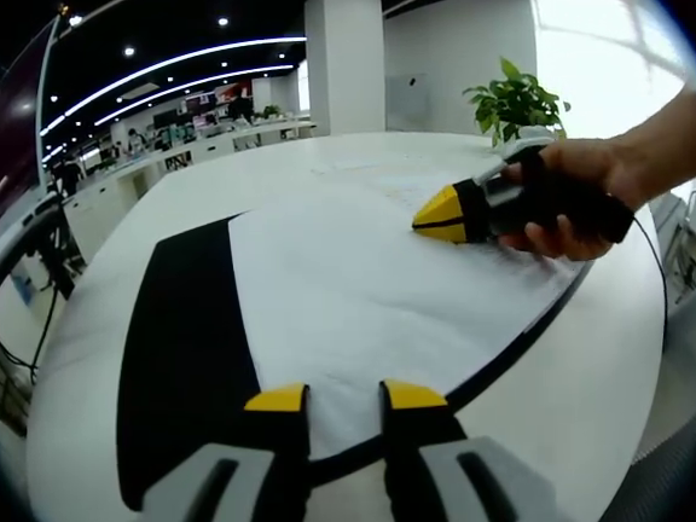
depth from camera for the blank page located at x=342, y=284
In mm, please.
187 mm
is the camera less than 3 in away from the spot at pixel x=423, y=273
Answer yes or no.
no
